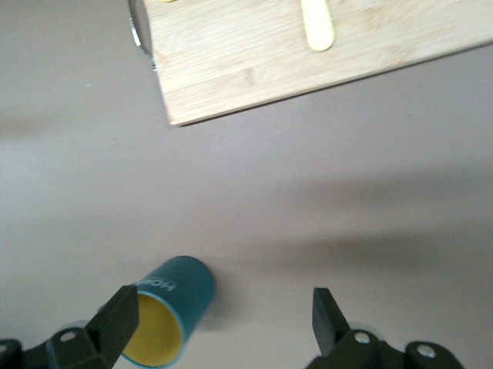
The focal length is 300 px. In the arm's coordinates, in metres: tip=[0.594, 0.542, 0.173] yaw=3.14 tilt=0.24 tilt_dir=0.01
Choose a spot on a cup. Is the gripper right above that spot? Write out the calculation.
Cup: at (177, 292)
Where the gripper would land: (274, 221)
Error right in the image ≈ -0.083 m
Error up in the image ≈ -0.056 m
Image right, in the arm's axes = (cos(yaw), sin(yaw)) = (cos(3.14), sin(3.14)) = (-1.000, 0.002)
Image up, in the arm's axes = (-sin(yaw), cos(yaw)) = (-0.002, -1.000)
Move = error right × image right + error up × image up = -0.083 × (-1.000, 0.002) + (-0.056) × (-0.002, -1.000) = (0.083, 0.056) m
Goal = tip + move = (0.594, 0.542) + (0.083, 0.056) = (0.677, 0.598) m
Distance to move = √(0.083² + 0.056²) = 0.100 m
Lined up (within 0.02 m)? 0.100 ≥ 0.02, so no
